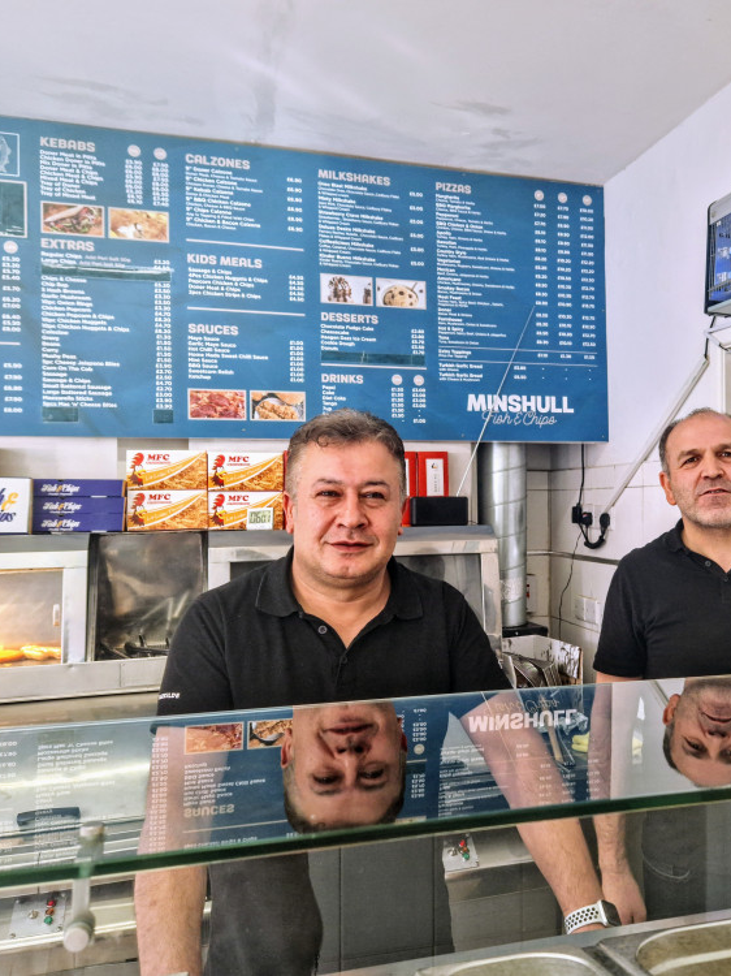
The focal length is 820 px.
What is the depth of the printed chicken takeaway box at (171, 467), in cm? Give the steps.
Edge pixels: (127, 469), (207, 469)
True size ~ 28.4 cm
Size in the image = 207 - 127 = 80 px
Depth = focal length * true size / size in the image = 820 * 28.4 / 80 = 291.1 cm
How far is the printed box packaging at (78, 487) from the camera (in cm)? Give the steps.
Edge pixels: (33, 488), (123, 488)
True size ~ 29.9 cm
Size in the image = 123 - 33 = 90 px
Depth = focal length * true size / size in the image = 820 * 29.9 / 90 = 272.4 cm
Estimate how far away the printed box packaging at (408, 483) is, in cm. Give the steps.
Edge pixels: (411, 450), (409, 525)
True size ~ 30.1 cm
Size in the image = sqrt((411 - 409)**2 + (525 - 450)**2) = 75 px
Depth = focal length * true size / size in the image = 820 * 30.1 / 75 = 329.1 cm
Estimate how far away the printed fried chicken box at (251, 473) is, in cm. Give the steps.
Edge pixels: (208, 471), (284, 471)
True size ~ 28.0 cm
Size in the image = 284 - 208 = 76 px
Depth = focal length * true size / size in the image = 820 * 28.0 / 76 = 302.1 cm
